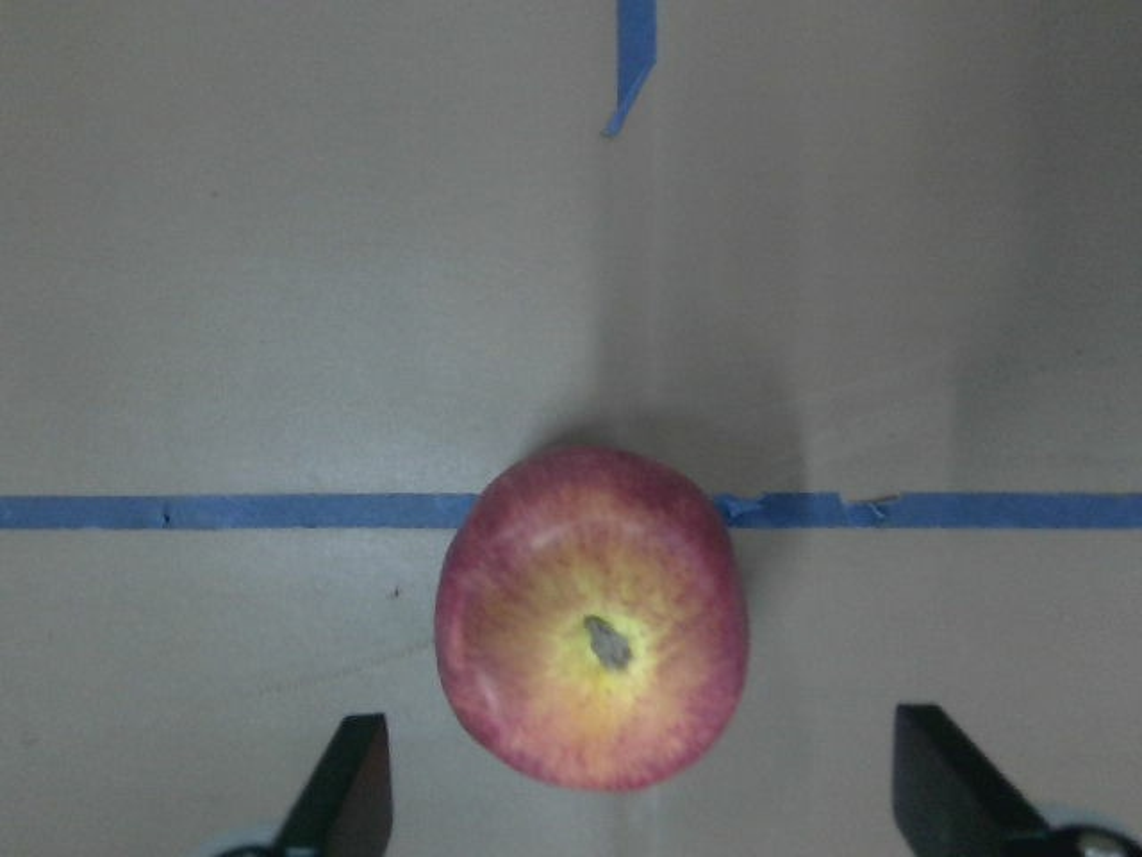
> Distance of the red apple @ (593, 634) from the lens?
17.0 cm
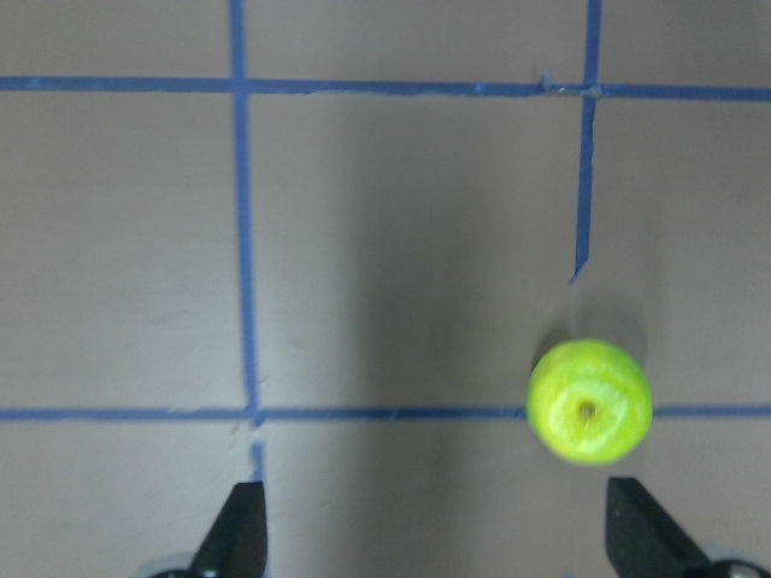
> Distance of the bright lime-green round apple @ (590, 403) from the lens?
37.2 cm
